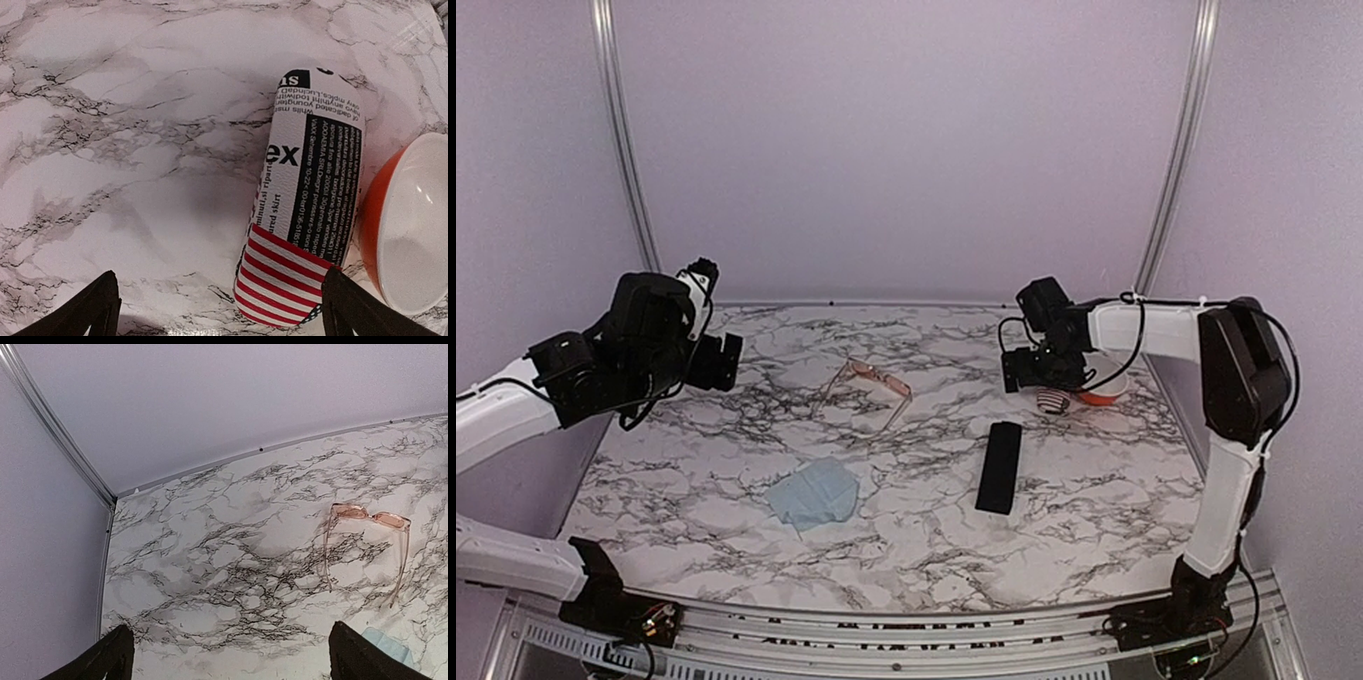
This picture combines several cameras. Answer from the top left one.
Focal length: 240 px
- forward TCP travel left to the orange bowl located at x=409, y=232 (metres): 0.046
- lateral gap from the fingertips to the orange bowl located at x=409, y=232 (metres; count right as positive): 0.151
